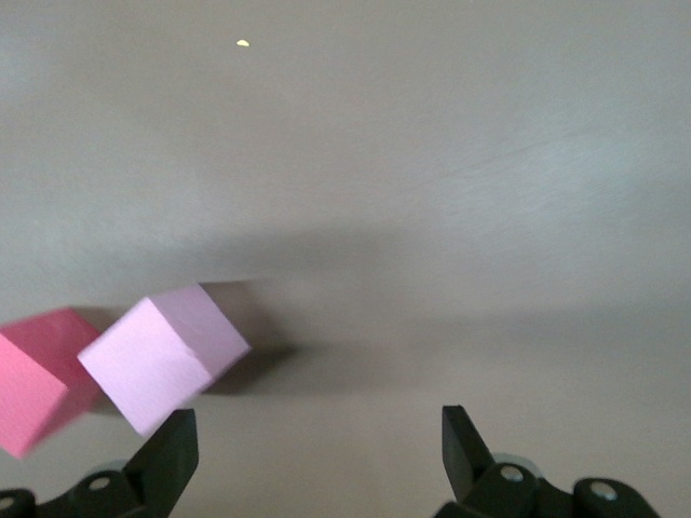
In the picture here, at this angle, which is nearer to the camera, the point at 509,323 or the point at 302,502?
the point at 509,323

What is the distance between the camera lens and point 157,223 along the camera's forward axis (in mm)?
297

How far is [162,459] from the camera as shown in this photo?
121 millimetres

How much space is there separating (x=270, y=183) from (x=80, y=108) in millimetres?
149

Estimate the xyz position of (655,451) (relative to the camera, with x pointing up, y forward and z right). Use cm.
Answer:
(-12.6, 27.3, 20.3)

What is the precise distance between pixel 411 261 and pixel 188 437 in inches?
7.04

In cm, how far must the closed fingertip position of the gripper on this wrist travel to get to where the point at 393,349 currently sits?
12.9

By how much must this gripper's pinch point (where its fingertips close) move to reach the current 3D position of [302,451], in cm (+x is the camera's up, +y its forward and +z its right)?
(-7.8, 13.7, -2.2)

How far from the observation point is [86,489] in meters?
0.100

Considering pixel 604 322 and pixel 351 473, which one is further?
pixel 351 473

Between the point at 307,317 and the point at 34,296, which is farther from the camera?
the point at 34,296

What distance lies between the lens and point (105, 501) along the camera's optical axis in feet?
0.315

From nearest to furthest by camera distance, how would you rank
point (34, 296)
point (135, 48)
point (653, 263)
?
point (653, 263) → point (135, 48) → point (34, 296)

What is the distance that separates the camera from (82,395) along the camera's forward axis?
0.936ft

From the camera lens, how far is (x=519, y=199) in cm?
26.8

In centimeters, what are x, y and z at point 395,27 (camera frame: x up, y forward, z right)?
(14.9, 26.5, 3.1)

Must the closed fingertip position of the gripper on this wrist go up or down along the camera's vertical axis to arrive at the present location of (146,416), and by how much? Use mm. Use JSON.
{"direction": "down", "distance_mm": 32}

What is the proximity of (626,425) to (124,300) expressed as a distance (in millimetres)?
359

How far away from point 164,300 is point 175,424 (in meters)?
0.131

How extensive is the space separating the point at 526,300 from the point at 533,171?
0.084 metres

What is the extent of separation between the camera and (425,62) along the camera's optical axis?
0.266 m

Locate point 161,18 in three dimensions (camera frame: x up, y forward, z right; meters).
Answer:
(0.165, 0.282, -0.127)

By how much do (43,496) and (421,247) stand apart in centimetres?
35.5

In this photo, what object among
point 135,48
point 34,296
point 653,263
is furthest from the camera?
point 34,296

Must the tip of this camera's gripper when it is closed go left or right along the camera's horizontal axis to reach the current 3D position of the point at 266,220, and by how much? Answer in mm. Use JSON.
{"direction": "left", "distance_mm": 45}

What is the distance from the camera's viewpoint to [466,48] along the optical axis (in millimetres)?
262

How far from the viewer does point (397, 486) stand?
295mm
